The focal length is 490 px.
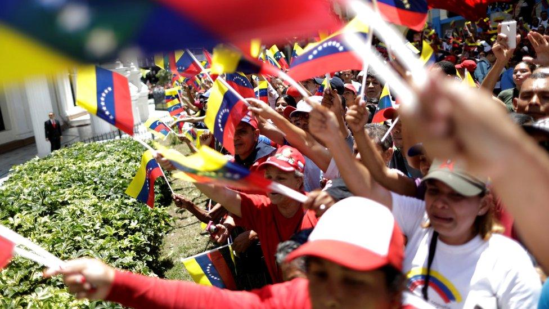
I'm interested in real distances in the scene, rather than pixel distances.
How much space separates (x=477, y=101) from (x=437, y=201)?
45.9 inches

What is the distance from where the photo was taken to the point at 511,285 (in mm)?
1715

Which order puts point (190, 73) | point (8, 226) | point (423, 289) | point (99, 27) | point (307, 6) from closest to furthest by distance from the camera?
point (99, 27) → point (307, 6) → point (423, 289) → point (8, 226) → point (190, 73)

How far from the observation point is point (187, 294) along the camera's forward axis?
64.2 inches

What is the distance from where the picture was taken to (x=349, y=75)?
7875 mm

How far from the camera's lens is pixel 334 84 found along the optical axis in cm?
536

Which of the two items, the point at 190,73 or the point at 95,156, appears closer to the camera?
the point at 190,73

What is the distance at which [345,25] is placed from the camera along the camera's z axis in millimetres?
2650

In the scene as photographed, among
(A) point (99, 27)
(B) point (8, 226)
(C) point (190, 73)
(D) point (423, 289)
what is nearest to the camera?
(A) point (99, 27)

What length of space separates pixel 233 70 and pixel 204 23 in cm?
74

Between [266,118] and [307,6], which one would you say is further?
[266,118]

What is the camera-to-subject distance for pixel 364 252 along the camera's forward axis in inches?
54.8

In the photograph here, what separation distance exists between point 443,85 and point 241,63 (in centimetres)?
163

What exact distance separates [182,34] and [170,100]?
11652 millimetres

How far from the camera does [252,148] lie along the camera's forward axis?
3812mm

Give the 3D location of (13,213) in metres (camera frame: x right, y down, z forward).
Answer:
(-2.74, 0.62, 5.10)

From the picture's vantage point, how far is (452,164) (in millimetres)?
1825

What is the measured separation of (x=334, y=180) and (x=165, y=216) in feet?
14.6

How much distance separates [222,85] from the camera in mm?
3332

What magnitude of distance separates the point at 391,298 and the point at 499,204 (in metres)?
0.84

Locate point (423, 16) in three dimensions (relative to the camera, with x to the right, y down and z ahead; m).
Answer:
(0.88, -0.81, 2.86)

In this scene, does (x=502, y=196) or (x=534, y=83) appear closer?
(x=502, y=196)

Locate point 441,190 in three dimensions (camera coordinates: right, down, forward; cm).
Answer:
(65, 14, 188)
